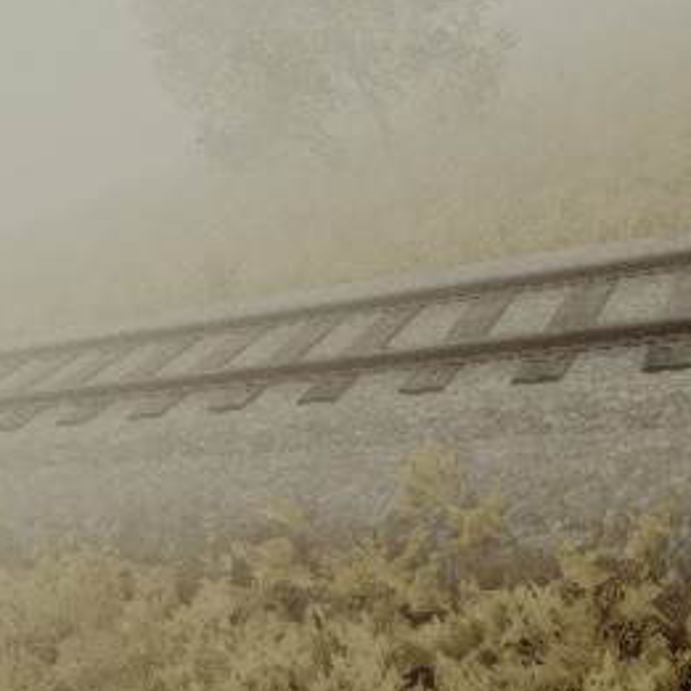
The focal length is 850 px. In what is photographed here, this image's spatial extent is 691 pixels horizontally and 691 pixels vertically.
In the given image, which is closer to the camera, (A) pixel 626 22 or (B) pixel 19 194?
(A) pixel 626 22

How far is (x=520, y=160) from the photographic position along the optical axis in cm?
1573

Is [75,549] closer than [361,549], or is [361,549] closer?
[361,549]

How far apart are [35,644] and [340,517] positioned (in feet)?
7.95

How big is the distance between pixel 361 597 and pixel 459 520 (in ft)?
3.01

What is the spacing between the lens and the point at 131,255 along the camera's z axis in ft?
64.7

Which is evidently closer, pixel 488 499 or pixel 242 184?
pixel 488 499

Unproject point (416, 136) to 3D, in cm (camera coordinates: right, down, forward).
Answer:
(194, -510, 2142)

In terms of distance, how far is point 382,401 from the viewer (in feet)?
24.3

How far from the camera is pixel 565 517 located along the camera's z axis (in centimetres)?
525

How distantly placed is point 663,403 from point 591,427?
55 centimetres

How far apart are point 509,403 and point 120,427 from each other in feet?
14.4

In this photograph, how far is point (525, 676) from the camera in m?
4.30

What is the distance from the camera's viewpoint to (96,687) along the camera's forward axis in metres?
5.60

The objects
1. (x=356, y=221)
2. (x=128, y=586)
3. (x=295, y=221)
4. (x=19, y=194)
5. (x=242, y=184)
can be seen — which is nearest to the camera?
(x=128, y=586)

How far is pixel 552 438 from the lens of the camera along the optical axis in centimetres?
608

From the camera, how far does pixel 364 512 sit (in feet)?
20.4

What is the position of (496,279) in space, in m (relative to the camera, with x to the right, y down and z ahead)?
(1.60, -0.66, 8.65)

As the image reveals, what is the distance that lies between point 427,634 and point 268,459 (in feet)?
9.33

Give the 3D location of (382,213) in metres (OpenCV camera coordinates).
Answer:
(0.82, -2.41, 16.10)

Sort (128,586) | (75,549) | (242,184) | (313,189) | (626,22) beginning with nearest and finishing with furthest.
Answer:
(128,586), (75,549), (313,189), (242,184), (626,22)

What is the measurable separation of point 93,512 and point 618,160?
35.1 ft
